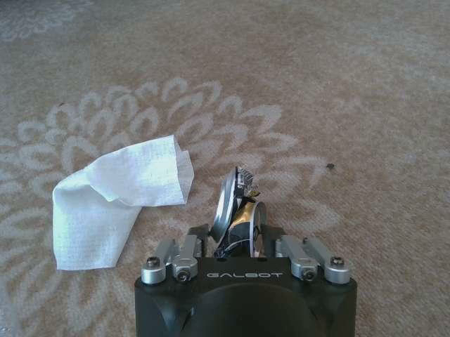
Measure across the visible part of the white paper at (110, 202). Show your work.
Real size ≈ 14.1 cm
Edge pixels: (54, 252), (177, 144)
Size in pixels = √((177 - 54)² + (252 - 144)²) = 164 px
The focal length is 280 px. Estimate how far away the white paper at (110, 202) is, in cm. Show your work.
Distance = focal length × real size / size in pixels = 280 × 14.1 / 164 = 24.1 cm
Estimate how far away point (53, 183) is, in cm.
30.2
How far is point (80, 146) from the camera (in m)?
0.334
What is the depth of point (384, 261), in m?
0.213
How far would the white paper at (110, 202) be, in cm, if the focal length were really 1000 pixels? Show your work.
Distance = focal length × real size / size in pixels = 1000 × 14.1 / 164 = 86.0 cm
